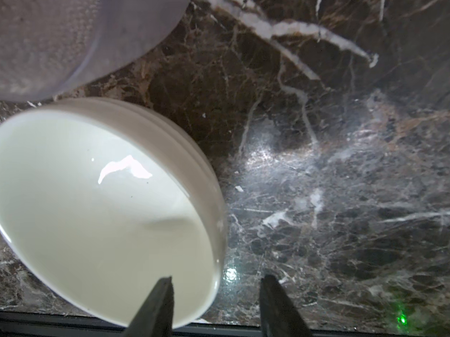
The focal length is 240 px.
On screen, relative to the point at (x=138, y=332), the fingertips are higher.
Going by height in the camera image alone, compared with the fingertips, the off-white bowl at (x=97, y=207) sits higher.
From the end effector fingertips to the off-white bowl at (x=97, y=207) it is 10 cm.
